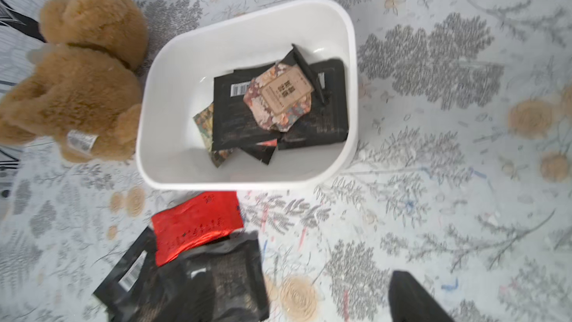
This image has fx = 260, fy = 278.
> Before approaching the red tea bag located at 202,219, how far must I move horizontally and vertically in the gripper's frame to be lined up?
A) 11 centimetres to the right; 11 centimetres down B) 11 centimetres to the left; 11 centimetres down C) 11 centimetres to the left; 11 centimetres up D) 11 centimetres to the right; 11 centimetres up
B
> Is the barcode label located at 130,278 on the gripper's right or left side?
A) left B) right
A
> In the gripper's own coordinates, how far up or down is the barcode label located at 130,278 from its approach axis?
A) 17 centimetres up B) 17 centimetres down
B
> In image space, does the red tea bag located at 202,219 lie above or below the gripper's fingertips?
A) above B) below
A
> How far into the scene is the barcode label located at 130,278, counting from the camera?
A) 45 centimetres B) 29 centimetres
B
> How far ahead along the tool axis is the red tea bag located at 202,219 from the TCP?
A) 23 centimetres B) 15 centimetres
B
